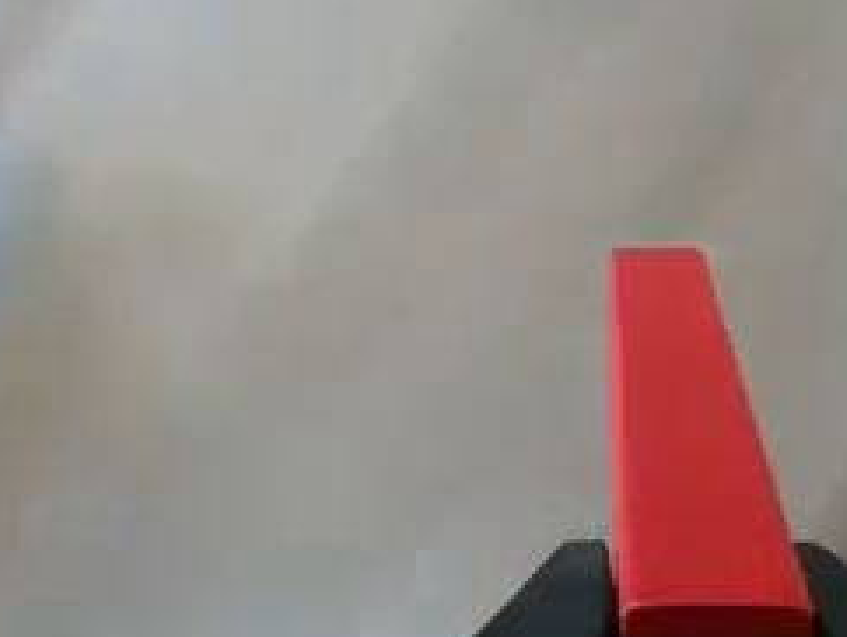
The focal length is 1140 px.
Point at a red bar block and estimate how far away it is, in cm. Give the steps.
Pixel: (698, 537)
Opposite edges: (610, 570), (799, 563)
Span in the image = √((799 − 610)² + (570 − 563)²) = 189 px
Physical span ≈ 1.5 cm
Depth = focal length × physical span / span in the image = 1140 × 1.5 / 189 = 9.0 cm
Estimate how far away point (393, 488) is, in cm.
24.9
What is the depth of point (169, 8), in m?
0.271
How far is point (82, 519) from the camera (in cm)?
26.3
